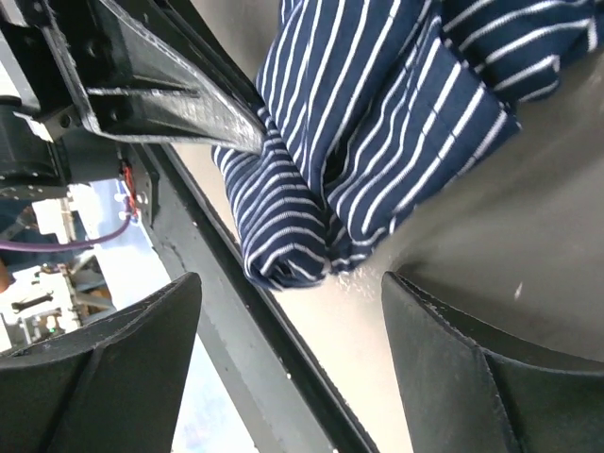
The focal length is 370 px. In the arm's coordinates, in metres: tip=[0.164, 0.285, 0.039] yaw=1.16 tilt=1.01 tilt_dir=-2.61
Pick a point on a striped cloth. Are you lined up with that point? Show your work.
Striped cloth: pixel (391, 94)
Going straight down, the gripper lands at: (292, 279)
Gap right in the picture ≈ 0.037 m
Gap up in the picture ≈ 0.071 m
Picture right, in the arm's axes = (cos(yaw), sin(yaw)) = (cos(1.16), sin(1.16)) = (0.399, 0.917)
Picture up, in the arm's axes = (-sin(yaw), cos(yaw)) = (-0.917, 0.399)
Move = gap right × picture right + gap up × picture up = 0.037 × (0.399, 0.917) + 0.071 × (-0.917, 0.399) = (-0.050, 0.062) m
New position = tip + move = (0.164, 0.285) + (-0.050, 0.062) = (0.114, 0.347) m
Distance to move = √((-0.050)² + 0.062²) = 0.080 m
Lined up (within 0.02 m)? 0.080 ≥ 0.02, so no
